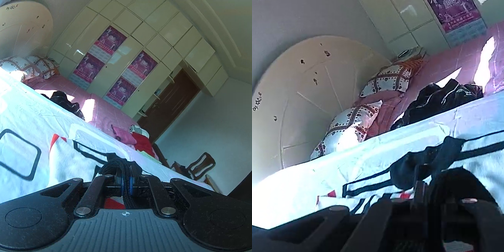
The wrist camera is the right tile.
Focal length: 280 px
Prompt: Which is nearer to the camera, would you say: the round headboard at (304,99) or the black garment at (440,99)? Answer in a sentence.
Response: Weighing the round headboard at (304,99) against the black garment at (440,99) for camera distance, the nearer is the black garment.

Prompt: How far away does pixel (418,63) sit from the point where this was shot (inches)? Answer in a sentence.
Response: Seen from the camera, pixel (418,63) lies at a depth of 82.8 in.

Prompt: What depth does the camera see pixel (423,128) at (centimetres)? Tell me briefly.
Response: Pixel (423,128) sits 61.2 cm from the camera.

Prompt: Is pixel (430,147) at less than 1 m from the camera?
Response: yes

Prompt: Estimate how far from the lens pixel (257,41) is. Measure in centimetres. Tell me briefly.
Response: The distance between the lens and pixel (257,41) is 163.4 cm.

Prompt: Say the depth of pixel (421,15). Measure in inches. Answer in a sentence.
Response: In this image, the depth of pixel (421,15) is roughly 98.9 in.

